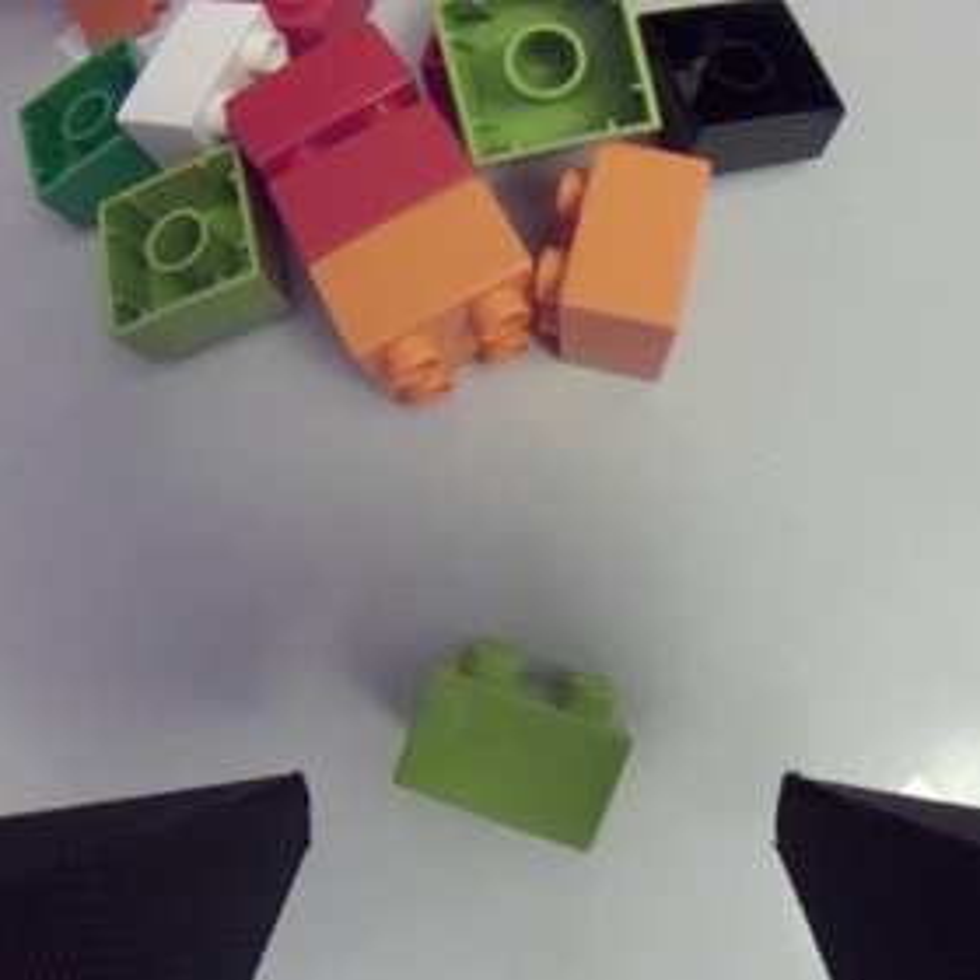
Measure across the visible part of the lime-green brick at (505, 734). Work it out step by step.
Real size: about 3.2 cm
Opposite edges: (417, 702), (621, 776)
Apparent size = sqrt((621 - 417)^2 + (776 - 702)^2) = 217 px
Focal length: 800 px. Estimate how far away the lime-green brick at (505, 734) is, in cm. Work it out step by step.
Depth = focal length * real size / apparent size = 800 * 3.2 / 217 = 11.8 cm
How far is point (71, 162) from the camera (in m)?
0.14
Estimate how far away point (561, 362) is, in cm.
14.6
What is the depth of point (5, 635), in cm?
14.8
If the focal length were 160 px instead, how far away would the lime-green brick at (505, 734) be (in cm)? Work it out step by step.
Depth = focal length * real size / apparent size = 160 * 3.2 / 217 = 2.4 cm
